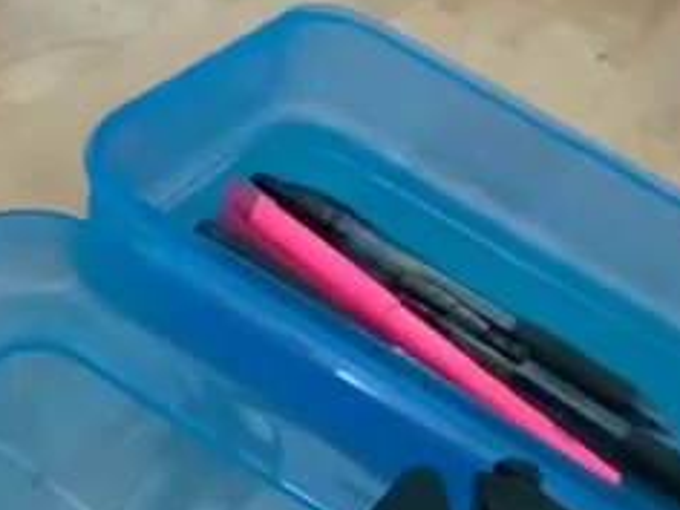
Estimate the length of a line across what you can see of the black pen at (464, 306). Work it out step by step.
Physical size ~ 14.6 cm
Edge pixels: (253, 177), (664, 428)
Apparent size = sqrt((664 - 253)**2 + (428 - 177)**2) = 482 px
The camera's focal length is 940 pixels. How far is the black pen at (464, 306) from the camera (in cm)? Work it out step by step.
Depth = focal length * physical size / apparent size = 940 * 14.6 / 482 = 28.5 cm
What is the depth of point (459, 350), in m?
0.260
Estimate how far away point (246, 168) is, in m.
0.304
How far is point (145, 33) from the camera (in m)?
0.354
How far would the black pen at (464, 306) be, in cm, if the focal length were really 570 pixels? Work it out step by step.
Depth = focal length * physical size / apparent size = 570 * 14.6 / 482 = 17.3 cm
